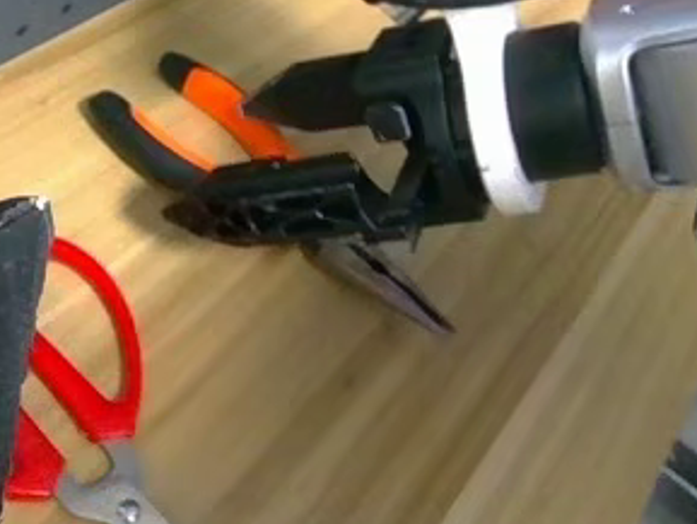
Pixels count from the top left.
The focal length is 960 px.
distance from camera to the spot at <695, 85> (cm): 27.0
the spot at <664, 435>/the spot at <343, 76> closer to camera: spot at <343, 76>
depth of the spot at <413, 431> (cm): 33.2
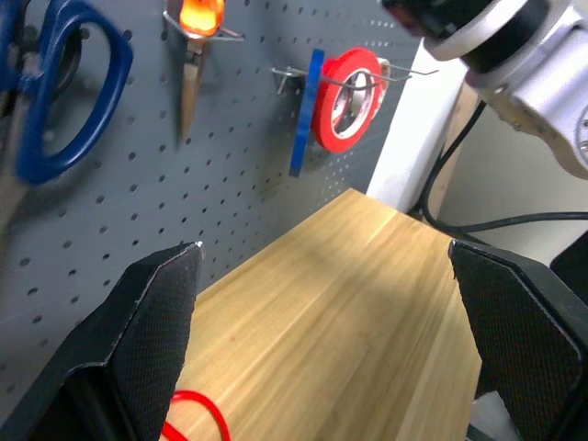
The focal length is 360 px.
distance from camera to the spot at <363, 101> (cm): 41.7
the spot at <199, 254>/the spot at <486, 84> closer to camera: spot at <199, 254>
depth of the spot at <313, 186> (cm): 51.4
